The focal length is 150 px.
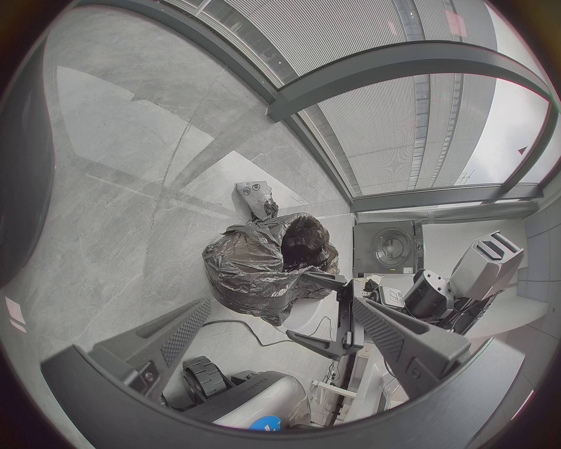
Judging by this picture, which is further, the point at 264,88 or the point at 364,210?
the point at 364,210

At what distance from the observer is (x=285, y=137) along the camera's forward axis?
0.701 meters

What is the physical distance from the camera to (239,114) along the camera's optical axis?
46.6 centimetres

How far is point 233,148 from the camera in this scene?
44.7cm

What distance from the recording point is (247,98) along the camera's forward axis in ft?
1.629

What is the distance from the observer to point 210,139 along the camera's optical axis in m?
0.380

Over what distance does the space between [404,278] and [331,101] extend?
6.214ft

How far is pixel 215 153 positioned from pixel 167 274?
342 millimetres

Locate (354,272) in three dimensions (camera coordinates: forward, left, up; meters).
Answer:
(1.766, -0.945, -0.612)

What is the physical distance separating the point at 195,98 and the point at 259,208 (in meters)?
0.397

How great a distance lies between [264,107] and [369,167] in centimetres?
101.1

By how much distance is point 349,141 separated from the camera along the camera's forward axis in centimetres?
89.9

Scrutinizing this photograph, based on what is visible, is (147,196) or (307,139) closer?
(147,196)

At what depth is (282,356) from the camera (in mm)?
568

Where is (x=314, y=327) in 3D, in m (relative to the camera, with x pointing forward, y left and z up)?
(0.786, -0.207, -0.616)

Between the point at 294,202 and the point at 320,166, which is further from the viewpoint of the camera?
the point at 320,166

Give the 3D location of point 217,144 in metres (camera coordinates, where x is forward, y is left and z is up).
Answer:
(0.399, 0.186, 0.239)

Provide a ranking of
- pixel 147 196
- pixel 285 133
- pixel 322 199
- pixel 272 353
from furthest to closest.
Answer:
pixel 322 199 → pixel 285 133 → pixel 272 353 → pixel 147 196

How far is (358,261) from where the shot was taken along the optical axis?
5.691 ft

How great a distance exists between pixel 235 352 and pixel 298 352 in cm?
45.8

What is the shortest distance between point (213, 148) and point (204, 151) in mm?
35

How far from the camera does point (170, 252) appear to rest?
0.288m

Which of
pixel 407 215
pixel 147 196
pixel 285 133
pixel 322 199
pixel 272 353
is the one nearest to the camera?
pixel 147 196
